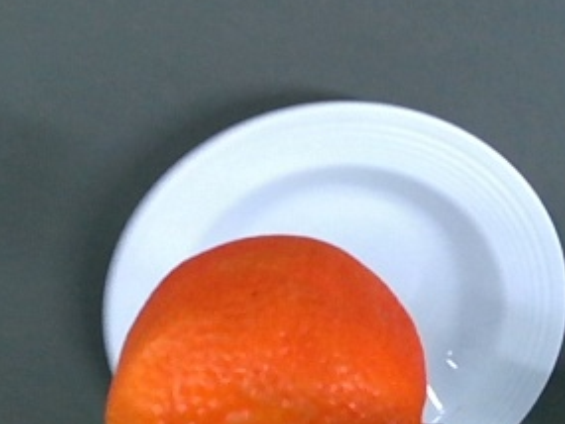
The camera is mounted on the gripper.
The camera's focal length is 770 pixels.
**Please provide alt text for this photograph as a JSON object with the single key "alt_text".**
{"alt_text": "An orange fruit in front of a round white plate on a dark grey surface."}

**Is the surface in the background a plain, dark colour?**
Yes, the background surface is plain and dark grey.

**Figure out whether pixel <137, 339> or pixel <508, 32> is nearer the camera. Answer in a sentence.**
Comparing pixel <508, 32> and pixel <137, 339>, the smaller distance from the camera belongs to pixel <137, 339>.

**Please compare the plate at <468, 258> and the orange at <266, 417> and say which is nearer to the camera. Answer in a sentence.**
Between the plate at <468, 258> and the orange at <266, 417>, the one more in the foreground is the orange.

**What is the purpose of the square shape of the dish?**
The dish is round, not square.

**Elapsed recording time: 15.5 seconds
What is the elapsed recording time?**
15.5 seconds

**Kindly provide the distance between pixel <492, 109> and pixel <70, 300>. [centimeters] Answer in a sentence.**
The real-world distance between pixel <492, 109> and pixel <70, 300> is approximately 23.0 cm.

